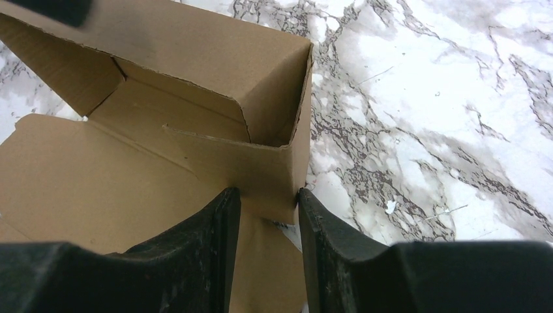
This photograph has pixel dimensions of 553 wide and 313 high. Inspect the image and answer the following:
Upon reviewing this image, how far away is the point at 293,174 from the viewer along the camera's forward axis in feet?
0.377

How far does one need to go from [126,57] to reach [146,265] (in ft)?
0.319

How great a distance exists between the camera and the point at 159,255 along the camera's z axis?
62 mm

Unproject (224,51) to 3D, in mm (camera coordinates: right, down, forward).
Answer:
(-21, -42, 111)

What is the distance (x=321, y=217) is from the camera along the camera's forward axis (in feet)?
0.327

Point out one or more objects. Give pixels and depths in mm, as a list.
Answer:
- raised corner wall (261,177): 120 mm

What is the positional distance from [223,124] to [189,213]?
0.068 meters

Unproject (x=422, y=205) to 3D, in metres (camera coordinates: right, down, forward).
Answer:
(0.088, 0.029, 0.173)

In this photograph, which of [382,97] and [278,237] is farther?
[382,97]

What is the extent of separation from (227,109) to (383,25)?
0.489ft

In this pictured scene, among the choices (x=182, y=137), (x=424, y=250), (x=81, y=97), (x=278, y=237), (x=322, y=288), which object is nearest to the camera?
(x=424, y=250)

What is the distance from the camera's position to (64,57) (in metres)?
0.191

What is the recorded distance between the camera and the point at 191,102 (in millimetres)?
223

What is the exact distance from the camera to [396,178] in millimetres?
181

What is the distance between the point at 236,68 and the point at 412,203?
0.441 feet

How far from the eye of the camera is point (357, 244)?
7.5 cm

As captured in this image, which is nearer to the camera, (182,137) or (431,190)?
(182,137)

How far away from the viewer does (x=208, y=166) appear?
0.128 meters
